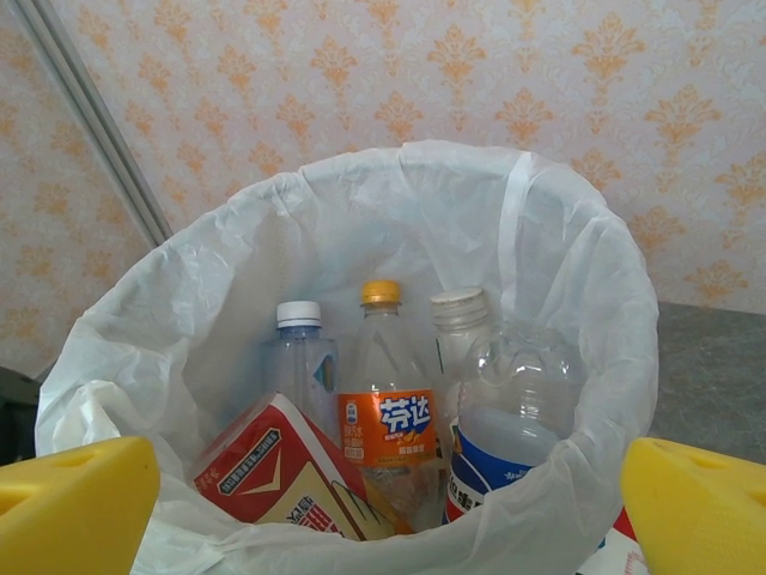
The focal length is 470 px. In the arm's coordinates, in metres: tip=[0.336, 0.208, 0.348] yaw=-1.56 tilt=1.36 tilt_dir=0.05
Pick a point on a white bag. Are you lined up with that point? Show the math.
White bag: pixel (158, 364)
Where the gripper would land if lowered vertically: (421, 562)
Error right in the image: about -0.121 m
Error up in the image: about 0.098 m
Image right, in the arm's axes = (cos(yaw), sin(yaw)) = (cos(-1.56), sin(-1.56)) = (0.011, -1.000)
Image up, in the arm's axes = (-sin(yaw), cos(yaw)) = (1.000, 0.011)
Move = error right * image right + error up * image up = -0.121 * (0.011, -1.000) + 0.098 * (1.000, 0.011) = (0.097, 0.122) m
New position = tip + move = (0.336, 0.208) + (0.097, 0.122) = (0.433, 0.330) m
Length of the move = sqrt(0.097^2 + 0.122^2) = 0.156 m
Lined up (within 0.02 m)? 0.156 >= 0.02, so no
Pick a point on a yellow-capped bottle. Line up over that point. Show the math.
Yellow-capped bottle: pixel (387, 410)
Where the gripper would land if lowered vertically: (421, 562)
Error right in the image: about -0.031 m
Error up in the image: about 0.147 m
Image right, in the arm's axes = (cos(yaw), sin(yaw)) = (cos(-1.56), sin(-1.56)) = (0.011, -1.000)
Image up, in the arm's axes = (-sin(yaw), cos(yaw)) = (1.000, 0.011)
Move = error right * image right + error up * image up = -0.031 * (0.011, -1.000) + 0.147 * (1.000, 0.011) = (0.147, 0.033) m
New position = tip + move = (0.336, 0.208) + (0.147, 0.033) = (0.483, 0.241) m
Length of the move = sqrt(0.147^2 + 0.033^2) = 0.151 m
Already lined up (within 0.02 m)? 0.151 >= 0.02, so no
